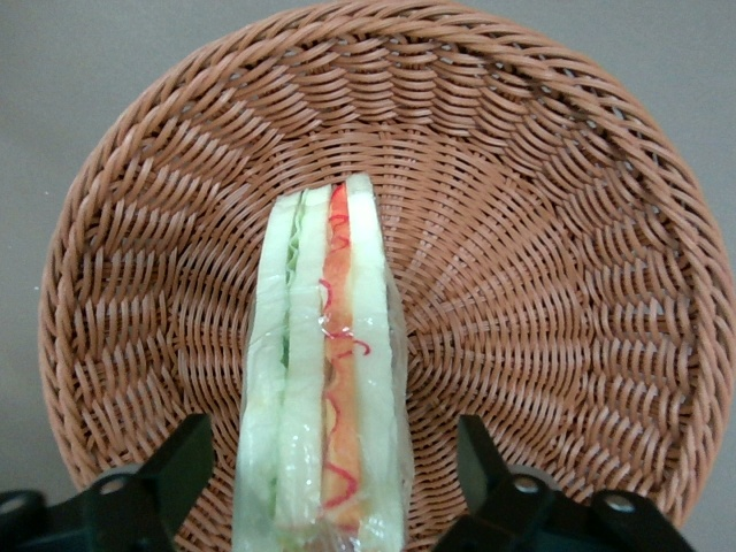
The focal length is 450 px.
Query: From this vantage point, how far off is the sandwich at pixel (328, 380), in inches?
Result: around 5.5 in
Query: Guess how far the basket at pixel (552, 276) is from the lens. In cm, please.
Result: around 21.9 cm
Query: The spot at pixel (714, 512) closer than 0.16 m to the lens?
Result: no
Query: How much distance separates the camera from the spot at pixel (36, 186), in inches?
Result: around 9.5 in
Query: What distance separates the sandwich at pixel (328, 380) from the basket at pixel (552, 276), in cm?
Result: around 13.4 cm
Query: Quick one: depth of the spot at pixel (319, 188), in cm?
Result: around 19.8 cm
